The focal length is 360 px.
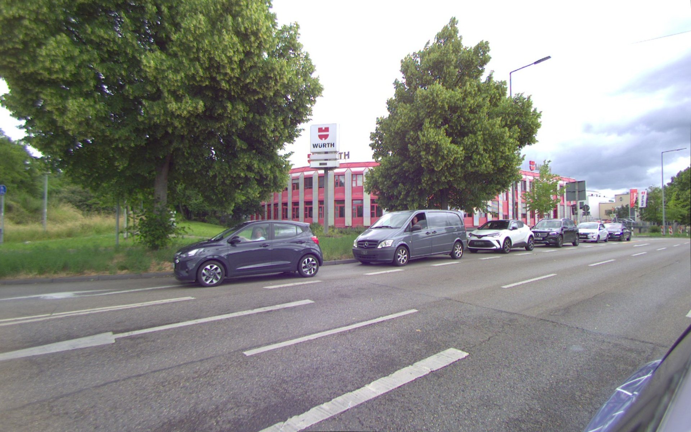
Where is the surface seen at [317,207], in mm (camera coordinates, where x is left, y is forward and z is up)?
(2730, 41990, 452)

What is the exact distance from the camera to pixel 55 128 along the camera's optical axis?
10.1 metres

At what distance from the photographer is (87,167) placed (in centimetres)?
1123

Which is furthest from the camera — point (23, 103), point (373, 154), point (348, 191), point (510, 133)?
point (348, 191)

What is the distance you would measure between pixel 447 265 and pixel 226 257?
653 centimetres

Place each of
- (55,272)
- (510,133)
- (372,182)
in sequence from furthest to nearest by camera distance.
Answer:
(372,182) → (510,133) → (55,272)

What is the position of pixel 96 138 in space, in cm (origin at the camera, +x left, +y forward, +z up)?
(675, 985, 194)

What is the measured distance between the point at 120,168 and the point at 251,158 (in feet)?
16.5

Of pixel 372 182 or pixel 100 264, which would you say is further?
pixel 372 182

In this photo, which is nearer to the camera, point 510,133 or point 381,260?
point 381,260

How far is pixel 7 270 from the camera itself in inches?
363

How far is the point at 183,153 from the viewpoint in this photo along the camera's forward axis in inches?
457

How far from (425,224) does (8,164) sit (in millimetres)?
32609

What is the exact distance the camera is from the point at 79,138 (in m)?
10.3

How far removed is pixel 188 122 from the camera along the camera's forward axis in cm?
938

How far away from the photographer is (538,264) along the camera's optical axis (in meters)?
11.5

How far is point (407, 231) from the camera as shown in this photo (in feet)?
38.5

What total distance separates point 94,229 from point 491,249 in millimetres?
26021

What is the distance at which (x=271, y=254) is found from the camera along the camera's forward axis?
8675 mm

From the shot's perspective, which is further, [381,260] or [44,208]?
[44,208]

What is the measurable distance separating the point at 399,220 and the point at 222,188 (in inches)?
278

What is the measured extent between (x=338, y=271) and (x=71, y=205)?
3317 centimetres

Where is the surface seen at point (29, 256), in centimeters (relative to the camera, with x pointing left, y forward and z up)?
(879, 1009, -123)
